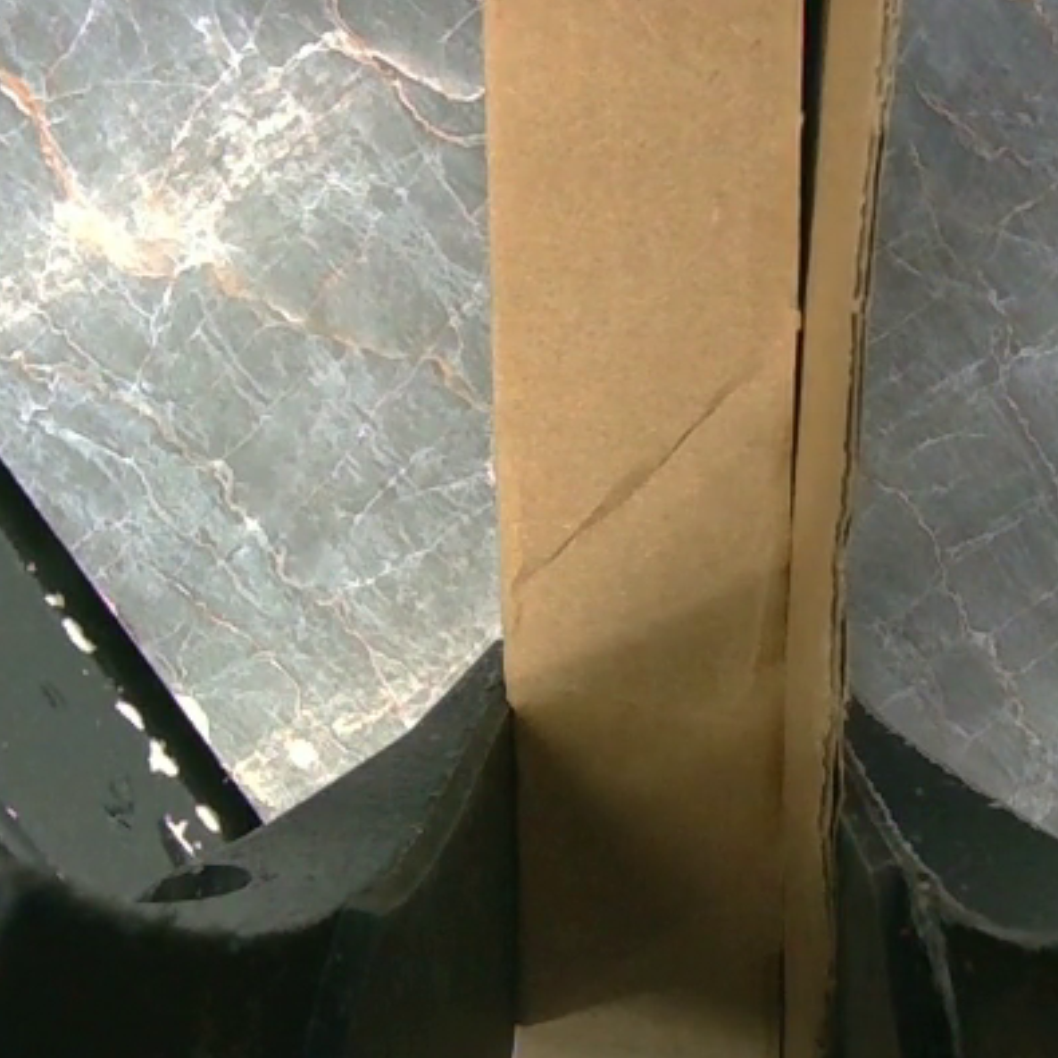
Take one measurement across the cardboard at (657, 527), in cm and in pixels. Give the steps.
Physical size ≈ 3.3 cm
Edge pixels: (502, 527), (839, 527)
Size in pixels = 839 − 502 = 337 px
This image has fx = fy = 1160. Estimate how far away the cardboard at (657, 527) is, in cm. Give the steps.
Distance from the camera = focal length × physical size / size in pixels = 1160 × 3.3 / 337 = 11.4 cm
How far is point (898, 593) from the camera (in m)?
0.255
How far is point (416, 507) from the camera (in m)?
0.249
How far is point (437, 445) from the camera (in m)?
0.246
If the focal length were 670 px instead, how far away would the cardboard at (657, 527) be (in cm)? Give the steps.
Distance from the camera = focal length × physical size / size in pixels = 670 × 3.3 / 337 = 6.6 cm
